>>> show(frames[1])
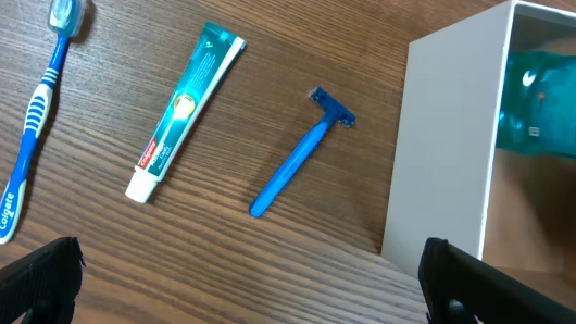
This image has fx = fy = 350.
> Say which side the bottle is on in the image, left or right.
Right.
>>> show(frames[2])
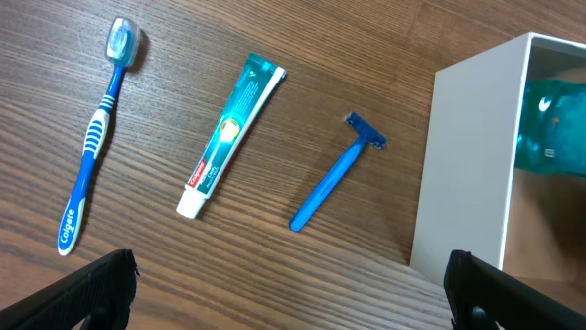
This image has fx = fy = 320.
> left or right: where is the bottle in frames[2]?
Right.
